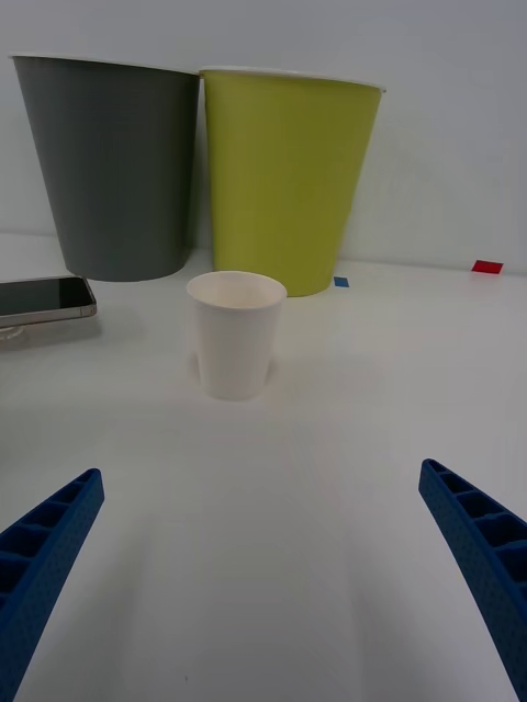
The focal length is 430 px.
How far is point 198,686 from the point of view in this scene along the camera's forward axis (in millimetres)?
167

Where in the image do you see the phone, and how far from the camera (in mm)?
[44,298], 377 mm

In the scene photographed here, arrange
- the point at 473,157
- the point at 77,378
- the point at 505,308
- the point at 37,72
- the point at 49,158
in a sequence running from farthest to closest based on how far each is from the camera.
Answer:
the point at 473,157, the point at 505,308, the point at 49,158, the point at 37,72, the point at 77,378

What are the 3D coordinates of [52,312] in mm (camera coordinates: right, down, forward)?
(-175, -33, 358)

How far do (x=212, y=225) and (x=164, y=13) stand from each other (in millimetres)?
261

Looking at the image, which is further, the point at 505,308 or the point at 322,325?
the point at 505,308

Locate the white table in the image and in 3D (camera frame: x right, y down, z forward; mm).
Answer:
[329,494], at (41, 86, 258)

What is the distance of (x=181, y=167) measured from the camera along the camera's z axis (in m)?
0.503

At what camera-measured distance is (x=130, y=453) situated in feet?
0.903

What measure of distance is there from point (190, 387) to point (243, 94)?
0.285 metres

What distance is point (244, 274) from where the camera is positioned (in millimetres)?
338

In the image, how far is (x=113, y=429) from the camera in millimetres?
294

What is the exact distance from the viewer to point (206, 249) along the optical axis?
2.185 ft

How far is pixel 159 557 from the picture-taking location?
0.214m

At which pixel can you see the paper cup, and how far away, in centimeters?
[234,332], 29.1 centimeters

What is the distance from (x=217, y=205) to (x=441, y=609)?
1.437 feet

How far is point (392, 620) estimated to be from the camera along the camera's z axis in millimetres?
195

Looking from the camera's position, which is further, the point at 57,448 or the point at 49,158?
the point at 49,158

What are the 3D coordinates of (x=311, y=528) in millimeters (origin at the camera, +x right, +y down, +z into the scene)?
(27, 97, 236)

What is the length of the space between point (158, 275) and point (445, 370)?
1.164 feet
